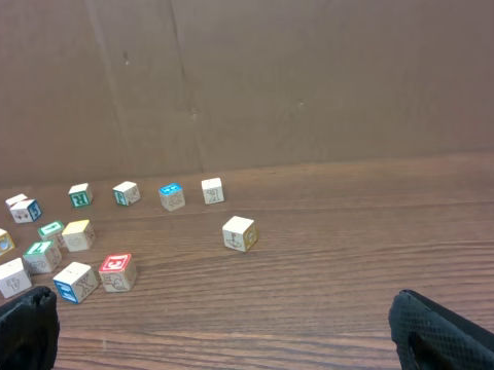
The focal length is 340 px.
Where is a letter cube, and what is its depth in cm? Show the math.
Position in the image: (75, 281)
Edges: (64, 268), (87, 295)
Size in the image = sqrt((87 - 64)^2 + (295 - 268)^2) = 35 px
True size ≈ 4.0 cm
Distance = focal length * true size / size in the image = 340 * 4.0 / 35 = 38.9 cm
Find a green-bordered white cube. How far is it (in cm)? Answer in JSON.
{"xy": [80, 193], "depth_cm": 57.7}
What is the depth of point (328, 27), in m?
0.512
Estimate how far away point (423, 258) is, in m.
0.350
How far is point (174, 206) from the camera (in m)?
0.530
